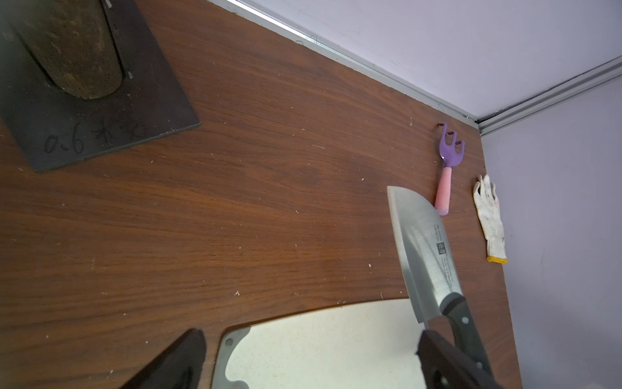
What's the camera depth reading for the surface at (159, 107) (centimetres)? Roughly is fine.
It's roughly 24 centimeters from the lens.
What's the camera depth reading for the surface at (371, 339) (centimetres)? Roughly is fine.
It's roughly 32 centimeters from the lens.
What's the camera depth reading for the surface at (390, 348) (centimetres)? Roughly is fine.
It's roughly 33 centimeters from the lens.
